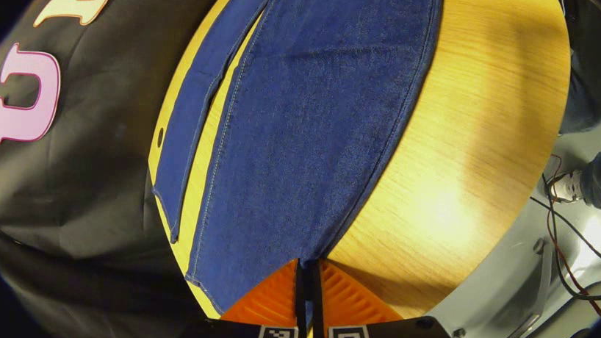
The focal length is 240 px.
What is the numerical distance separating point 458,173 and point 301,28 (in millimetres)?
189

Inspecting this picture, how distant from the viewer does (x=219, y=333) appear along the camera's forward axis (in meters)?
0.06

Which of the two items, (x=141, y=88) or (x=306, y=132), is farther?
(x=141, y=88)

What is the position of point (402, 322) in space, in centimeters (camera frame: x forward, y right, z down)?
(6.2, 3.6, 6.4)

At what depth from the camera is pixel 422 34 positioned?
0.340ft

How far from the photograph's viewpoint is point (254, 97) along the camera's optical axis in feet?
0.70

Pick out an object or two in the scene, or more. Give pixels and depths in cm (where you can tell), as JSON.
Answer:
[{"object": "jeans", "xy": [316, 98], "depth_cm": 15.8}, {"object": "pale floor", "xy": [505, 295]}, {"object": "black cloth wall", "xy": [81, 178]}, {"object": "wooden desk", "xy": [477, 120], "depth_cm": 8.6}, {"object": "narrower leg", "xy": [198, 112], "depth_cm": 32.8}]

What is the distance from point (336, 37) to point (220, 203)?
21.1 cm

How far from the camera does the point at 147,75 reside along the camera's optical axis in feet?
1.74

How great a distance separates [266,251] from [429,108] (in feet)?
0.54

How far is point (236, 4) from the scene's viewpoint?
1.039 ft

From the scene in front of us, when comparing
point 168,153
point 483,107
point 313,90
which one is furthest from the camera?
point 168,153

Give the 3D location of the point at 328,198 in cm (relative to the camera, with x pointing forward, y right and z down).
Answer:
(14.4, 1.7, 2.1)

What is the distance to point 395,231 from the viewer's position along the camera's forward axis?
113 mm

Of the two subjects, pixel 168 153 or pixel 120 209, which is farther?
pixel 120 209

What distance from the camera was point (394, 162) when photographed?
11.7 centimetres

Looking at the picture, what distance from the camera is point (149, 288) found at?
0.55 meters

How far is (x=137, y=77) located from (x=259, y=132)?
596mm
